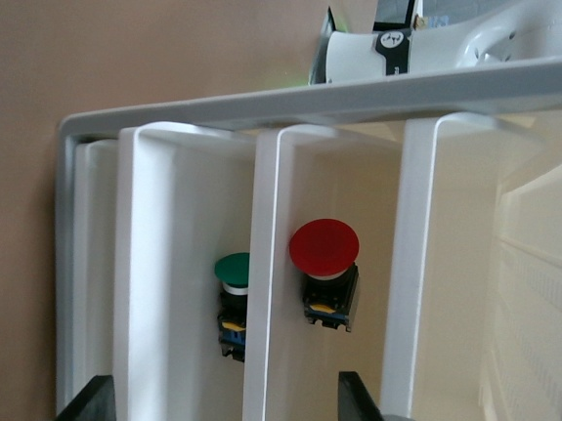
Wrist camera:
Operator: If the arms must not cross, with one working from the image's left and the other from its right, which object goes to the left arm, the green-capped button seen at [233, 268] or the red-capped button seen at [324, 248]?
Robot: the green-capped button
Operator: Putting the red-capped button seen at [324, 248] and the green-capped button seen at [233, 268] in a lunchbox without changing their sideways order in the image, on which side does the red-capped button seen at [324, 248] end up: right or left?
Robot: right
